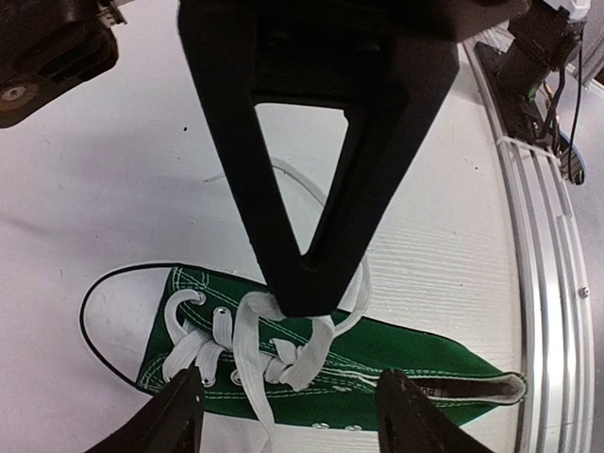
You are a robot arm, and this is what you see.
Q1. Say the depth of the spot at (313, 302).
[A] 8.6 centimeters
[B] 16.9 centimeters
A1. [A] 8.6 centimeters

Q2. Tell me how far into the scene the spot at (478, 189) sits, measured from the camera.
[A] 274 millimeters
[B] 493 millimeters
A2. [A] 274 millimeters

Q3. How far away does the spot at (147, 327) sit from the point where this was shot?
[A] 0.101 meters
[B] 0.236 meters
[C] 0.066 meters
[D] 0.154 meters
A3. [D] 0.154 meters

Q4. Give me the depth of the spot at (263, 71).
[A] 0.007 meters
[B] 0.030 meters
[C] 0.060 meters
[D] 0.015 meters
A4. [C] 0.060 meters

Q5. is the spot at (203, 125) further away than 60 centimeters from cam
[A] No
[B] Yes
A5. [A] No

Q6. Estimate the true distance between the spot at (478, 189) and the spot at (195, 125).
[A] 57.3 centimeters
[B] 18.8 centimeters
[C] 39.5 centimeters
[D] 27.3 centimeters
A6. [D] 27.3 centimeters

